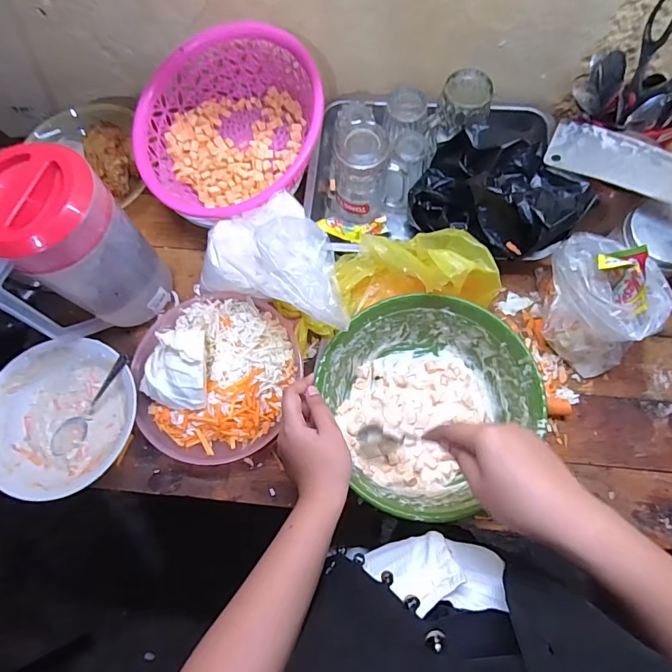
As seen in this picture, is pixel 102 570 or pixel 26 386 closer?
pixel 26 386

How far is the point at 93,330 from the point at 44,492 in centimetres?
19.7

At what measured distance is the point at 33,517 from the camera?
3.949 feet

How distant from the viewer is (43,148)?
1.456ft

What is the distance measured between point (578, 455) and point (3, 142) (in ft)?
3.713

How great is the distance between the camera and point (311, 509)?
420mm

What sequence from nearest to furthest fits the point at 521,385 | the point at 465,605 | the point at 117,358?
the point at 465,605, the point at 521,385, the point at 117,358

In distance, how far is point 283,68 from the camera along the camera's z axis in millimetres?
625

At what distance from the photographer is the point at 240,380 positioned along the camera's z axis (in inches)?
22.03

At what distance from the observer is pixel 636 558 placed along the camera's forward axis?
286 millimetres

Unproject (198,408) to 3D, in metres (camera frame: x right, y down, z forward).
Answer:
(-0.167, 0.089, 0.547)

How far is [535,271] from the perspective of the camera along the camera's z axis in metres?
0.617

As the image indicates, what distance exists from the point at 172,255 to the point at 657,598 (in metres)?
0.646

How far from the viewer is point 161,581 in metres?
1.208

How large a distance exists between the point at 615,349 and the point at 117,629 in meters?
1.336

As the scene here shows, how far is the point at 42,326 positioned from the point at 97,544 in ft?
3.217

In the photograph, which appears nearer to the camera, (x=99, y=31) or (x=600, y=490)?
(x=600, y=490)

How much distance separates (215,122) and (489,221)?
431 millimetres

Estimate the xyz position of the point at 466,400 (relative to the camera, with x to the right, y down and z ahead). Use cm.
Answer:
(15.5, 7.7, 53.4)

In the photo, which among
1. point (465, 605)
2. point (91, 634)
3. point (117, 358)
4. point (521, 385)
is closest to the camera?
point (465, 605)

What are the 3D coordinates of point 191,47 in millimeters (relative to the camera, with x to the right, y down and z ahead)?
(-194, -388, 603)

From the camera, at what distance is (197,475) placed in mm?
557

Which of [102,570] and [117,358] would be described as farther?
[102,570]
